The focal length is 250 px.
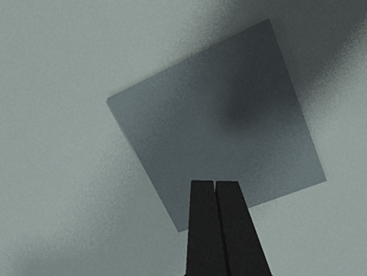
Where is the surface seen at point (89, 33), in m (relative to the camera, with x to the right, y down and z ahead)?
(-0.053, -0.058, 0.143)

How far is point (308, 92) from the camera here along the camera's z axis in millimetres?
141

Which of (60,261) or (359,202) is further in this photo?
(60,261)

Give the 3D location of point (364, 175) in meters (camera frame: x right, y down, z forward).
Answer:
(0.108, 0.022, 0.152)

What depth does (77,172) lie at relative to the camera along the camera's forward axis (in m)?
0.168

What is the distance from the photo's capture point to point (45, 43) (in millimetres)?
146

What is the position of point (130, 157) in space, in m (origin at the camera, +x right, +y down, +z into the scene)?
(-0.034, 0.013, 0.162)

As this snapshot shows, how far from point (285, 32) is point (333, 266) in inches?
6.08

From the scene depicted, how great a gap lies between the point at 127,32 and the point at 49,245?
0.526 ft

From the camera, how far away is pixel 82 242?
0.184 m

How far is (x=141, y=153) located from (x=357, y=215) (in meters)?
0.141

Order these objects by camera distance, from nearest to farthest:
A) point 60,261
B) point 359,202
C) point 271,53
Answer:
point 271,53
point 359,202
point 60,261

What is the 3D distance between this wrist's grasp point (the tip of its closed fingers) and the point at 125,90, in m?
0.083

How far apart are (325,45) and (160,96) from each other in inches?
3.63

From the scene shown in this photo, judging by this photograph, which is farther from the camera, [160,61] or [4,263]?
[4,263]

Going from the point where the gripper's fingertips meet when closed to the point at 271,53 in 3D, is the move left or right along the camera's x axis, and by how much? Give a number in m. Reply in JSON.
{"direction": "right", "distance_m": 0.035}

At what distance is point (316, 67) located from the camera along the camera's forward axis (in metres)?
0.137

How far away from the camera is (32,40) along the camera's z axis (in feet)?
0.481

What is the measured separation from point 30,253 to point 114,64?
0.514 feet

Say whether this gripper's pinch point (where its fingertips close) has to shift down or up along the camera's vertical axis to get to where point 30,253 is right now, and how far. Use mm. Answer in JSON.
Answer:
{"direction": "down", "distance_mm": 61}

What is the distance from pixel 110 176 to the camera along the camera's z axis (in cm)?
16.7

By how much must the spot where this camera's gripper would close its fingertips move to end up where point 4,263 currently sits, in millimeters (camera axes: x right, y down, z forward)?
(-150, 70, 93)

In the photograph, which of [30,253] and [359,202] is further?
[30,253]

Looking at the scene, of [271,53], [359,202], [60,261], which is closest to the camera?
[271,53]

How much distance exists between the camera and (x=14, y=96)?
0.157 metres

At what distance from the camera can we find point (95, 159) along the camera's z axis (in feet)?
0.539

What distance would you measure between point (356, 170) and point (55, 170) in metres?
0.189
